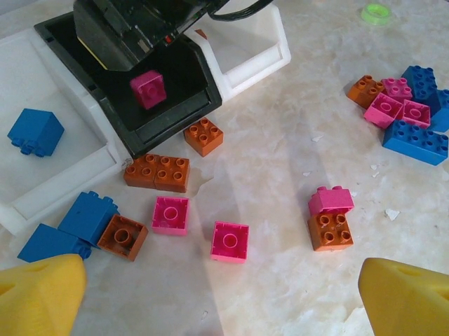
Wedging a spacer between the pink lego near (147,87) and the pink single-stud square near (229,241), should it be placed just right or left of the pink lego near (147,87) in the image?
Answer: Right
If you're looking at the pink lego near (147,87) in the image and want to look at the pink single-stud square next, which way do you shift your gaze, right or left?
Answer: Right
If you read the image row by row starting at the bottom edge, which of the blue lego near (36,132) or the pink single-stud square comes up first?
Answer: The pink single-stud square
